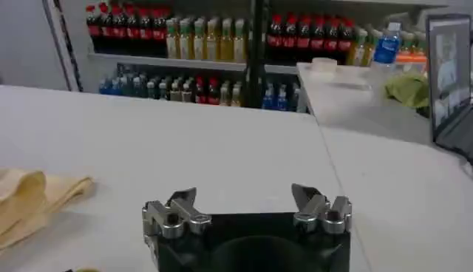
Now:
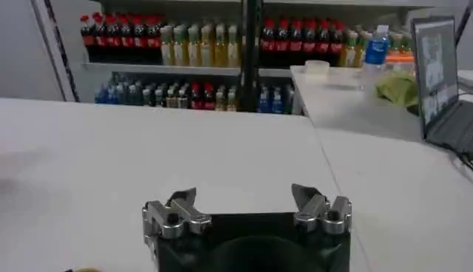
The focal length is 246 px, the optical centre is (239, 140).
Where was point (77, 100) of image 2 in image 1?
[81, 90]
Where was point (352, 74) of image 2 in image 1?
[360, 73]
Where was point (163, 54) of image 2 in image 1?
[168, 47]
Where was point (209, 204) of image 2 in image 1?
[209, 203]
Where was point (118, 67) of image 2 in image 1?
[123, 59]
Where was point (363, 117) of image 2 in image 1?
[370, 117]
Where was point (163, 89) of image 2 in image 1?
[167, 82]
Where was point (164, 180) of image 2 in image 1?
[163, 175]
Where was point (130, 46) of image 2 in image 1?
[135, 38]
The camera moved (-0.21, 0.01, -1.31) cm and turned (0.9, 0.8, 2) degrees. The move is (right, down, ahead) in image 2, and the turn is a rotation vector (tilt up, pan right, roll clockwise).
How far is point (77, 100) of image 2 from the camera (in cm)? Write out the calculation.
Same point in image 1: (81, 90)
Lens distortion: small
Without the rotation = (81, 90) rotated by (-0.9, -0.8, -2) degrees = (75, 99)
Parallax in x = 75 - 77 = -2 px, too small to triangulate
Depth by eye ≈ 137.1 cm
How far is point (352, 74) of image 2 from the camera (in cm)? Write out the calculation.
Same point in image 1: (360, 73)
Lens distortion: small
Without the rotation = (360, 73) rotated by (-0.9, -0.8, -2) degrees = (353, 73)
Parallax in x = 353 - 352 = 1 px, too small to triangulate
Depth by eye ≈ 103.5 cm
